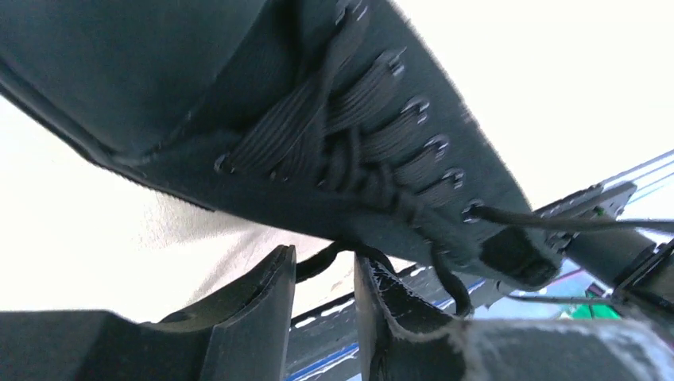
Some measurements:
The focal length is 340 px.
Question: Estimate depth: the shoe.
a) 8.4 cm
b) 13.4 cm
Answer: a) 8.4 cm

